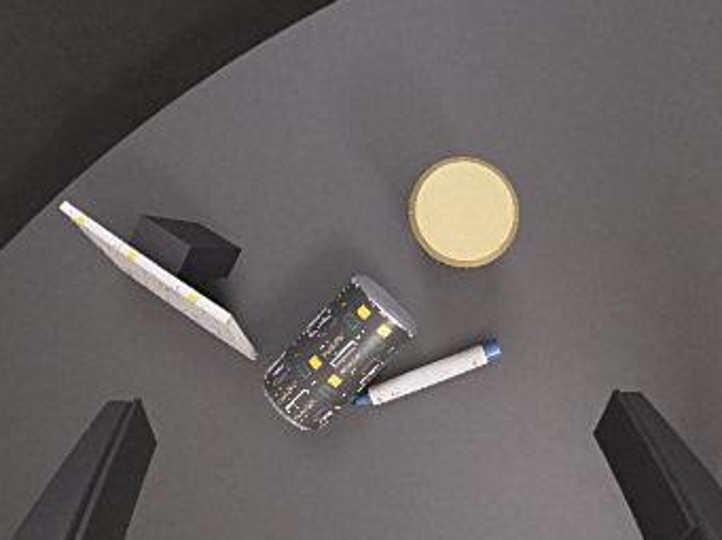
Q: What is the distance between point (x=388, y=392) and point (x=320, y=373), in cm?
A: About 7.3 centimeters.
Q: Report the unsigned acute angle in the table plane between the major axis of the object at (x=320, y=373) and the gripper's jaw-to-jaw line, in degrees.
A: About 47 deg.
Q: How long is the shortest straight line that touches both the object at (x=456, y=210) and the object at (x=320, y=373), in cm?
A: About 4.7 centimeters.
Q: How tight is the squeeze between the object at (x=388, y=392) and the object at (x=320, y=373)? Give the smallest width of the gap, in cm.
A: About 1.2 centimeters.
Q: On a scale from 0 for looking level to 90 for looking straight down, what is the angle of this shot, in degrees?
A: About 81 deg.
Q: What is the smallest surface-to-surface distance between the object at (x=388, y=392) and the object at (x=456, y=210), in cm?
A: About 6.6 centimeters.
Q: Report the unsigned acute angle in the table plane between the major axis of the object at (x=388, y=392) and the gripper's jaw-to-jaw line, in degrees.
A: About 23 deg.
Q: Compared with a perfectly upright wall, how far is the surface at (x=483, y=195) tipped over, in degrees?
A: About 90 deg.
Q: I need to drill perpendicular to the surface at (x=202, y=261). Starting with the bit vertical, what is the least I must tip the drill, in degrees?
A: About 90 deg.
